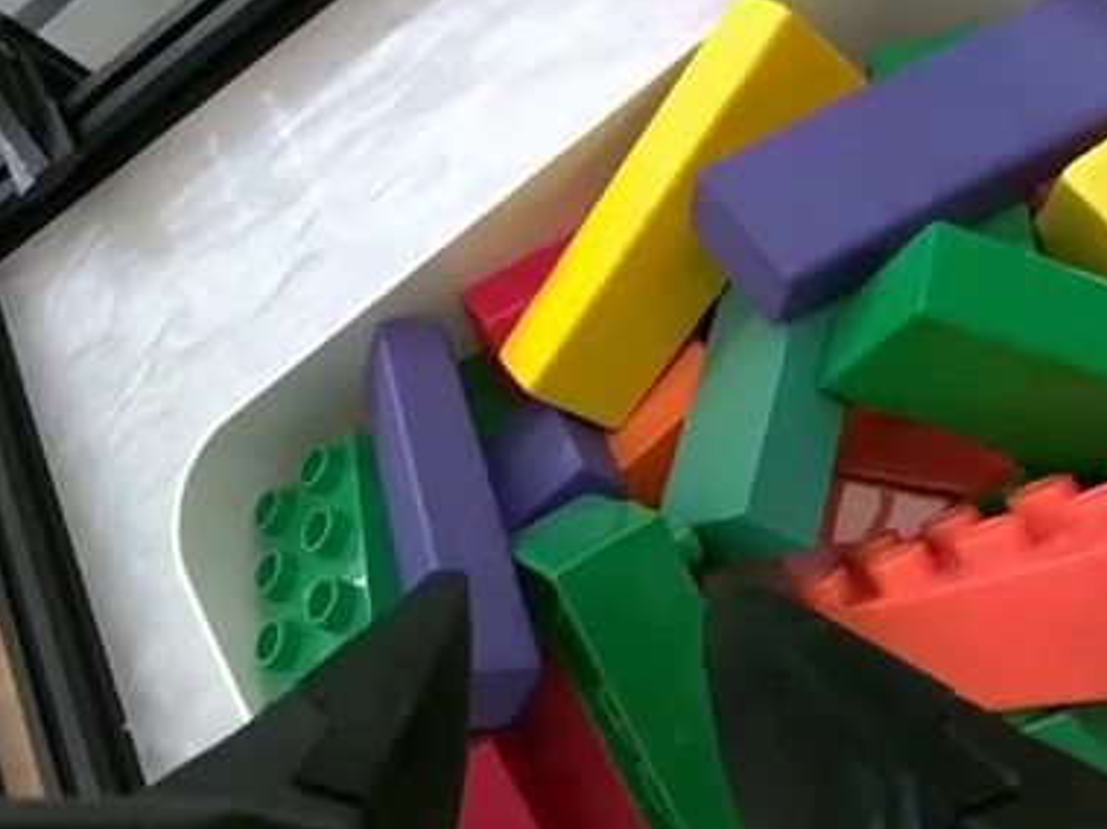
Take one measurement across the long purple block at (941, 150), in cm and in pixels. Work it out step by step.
Physical size ≈ 2.7 cm
Opposite edges: (901, 71), (977, 219)
Apparent size = sqrt((977 - 901)^2 + (219 - 71)^2) = 166 px
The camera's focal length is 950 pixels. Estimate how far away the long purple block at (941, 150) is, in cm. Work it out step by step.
Distance from the camera = focal length * physical size / apparent size = 950 * 2.7 / 166 = 15.5 cm
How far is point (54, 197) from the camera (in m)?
0.325
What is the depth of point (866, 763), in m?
0.066
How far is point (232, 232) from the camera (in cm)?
30.2
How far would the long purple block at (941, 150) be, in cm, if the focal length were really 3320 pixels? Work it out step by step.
Distance from the camera = focal length * physical size / apparent size = 3320 * 2.7 / 166 = 54.0 cm
